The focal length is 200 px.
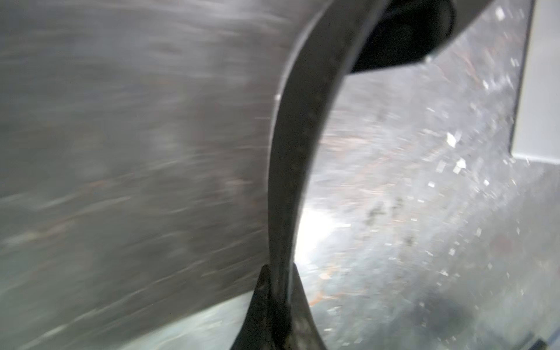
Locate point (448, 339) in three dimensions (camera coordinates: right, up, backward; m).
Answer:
(0.166, -0.157, -0.192)

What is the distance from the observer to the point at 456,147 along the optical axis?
131 millimetres

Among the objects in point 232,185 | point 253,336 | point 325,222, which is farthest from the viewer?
point 325,222

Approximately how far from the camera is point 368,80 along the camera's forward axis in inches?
3.68

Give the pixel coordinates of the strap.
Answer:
(298,136)

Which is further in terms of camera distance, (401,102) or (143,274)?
(401,102)

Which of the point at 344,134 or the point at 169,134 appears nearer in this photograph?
the point at 169,134

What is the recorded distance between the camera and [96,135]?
6.1 cm

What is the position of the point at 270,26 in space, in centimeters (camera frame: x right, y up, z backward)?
(-0.3, 4.9, -7.2)

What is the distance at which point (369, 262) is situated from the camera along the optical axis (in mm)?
122

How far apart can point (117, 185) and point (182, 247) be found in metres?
0.031

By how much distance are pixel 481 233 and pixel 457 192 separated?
66mm

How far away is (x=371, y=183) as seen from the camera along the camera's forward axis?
0.355ft

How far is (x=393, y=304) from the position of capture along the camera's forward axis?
0.466ft

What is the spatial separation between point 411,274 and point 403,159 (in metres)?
0.086

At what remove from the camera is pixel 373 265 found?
0.124 m

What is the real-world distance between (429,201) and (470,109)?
0.201 ft

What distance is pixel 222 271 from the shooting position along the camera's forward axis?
3.38 inches
